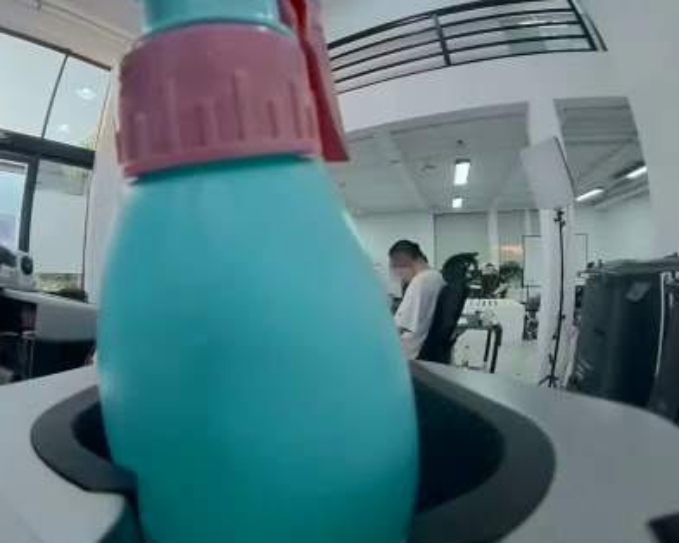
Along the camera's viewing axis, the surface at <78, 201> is 2670 mm out.
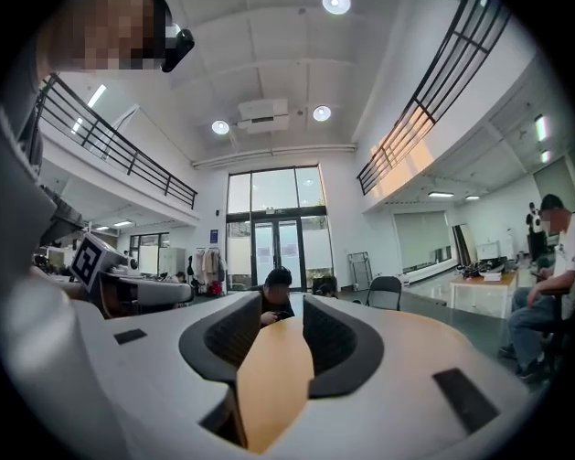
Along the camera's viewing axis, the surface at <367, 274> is 3692 mm out.
